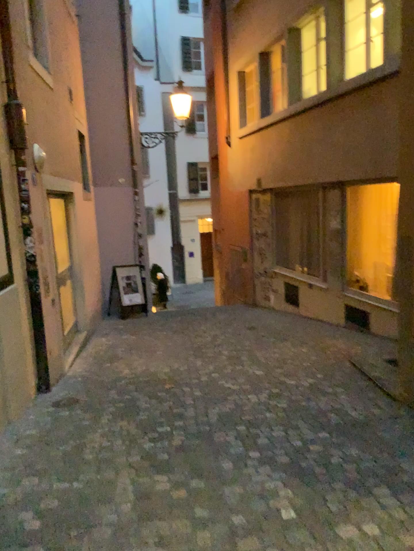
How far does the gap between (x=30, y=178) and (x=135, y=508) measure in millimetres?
3265

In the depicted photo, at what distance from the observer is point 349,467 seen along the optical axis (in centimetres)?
281

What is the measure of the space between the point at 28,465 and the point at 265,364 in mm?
2673

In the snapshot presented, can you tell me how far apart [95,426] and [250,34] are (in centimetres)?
313

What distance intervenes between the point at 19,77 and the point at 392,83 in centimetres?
337

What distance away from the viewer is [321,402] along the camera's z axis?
3.81 m

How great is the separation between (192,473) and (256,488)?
0.41 metres

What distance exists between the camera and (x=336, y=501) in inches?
95.0

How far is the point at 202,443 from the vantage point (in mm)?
3154

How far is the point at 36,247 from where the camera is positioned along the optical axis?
184 inches

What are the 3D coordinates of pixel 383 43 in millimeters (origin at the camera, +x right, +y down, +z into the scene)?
(1345, -1716, 3477)

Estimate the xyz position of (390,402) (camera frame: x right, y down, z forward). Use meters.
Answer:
(1.51, 1.09, 3.76)

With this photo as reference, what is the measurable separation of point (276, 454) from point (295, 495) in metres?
0.50

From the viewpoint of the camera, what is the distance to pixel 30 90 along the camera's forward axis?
15.8ft

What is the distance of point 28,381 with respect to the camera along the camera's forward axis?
13.4 feet

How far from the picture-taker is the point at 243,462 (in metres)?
2.87

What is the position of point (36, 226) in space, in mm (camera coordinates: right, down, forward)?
(-1720, -442, 4664)

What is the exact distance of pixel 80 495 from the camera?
98.3 inches
